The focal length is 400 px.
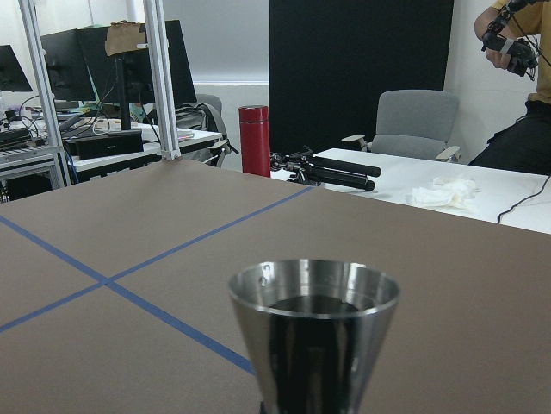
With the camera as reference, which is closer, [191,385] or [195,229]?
[191,385]

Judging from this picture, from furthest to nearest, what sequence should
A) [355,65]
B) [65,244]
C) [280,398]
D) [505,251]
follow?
[355,65] → [65,244] → [505,251] → [280,398]

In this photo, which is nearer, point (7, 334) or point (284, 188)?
point (7, 334)

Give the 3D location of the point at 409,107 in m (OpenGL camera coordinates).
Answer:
(0.715, 0.546, -2.148)

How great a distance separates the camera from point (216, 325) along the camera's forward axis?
0.359m

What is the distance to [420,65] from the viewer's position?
219.0 centimetres

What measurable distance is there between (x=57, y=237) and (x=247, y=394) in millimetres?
397

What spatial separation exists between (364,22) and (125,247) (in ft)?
7.246

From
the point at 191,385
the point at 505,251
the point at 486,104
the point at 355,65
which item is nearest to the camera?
the point at 191,385

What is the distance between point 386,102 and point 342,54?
0.444 m

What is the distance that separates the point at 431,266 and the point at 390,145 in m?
1.866

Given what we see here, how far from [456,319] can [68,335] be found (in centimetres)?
34.4

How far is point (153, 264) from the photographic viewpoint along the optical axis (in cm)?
46.9

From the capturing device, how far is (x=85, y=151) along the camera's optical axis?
144.2 centimetres

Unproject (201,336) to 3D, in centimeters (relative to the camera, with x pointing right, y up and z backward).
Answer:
(-6.5, -11.0, -34.5)

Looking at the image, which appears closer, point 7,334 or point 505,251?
point 7,334

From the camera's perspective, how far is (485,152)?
1.311 metres

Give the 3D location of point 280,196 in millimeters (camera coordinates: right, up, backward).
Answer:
(7, 22, -679)

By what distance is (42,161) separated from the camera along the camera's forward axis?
4.235 ft

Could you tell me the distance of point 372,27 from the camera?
7.441ft

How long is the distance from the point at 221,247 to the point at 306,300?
0.311 metres

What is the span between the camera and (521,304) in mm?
371

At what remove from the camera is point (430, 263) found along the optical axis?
17.72 inches
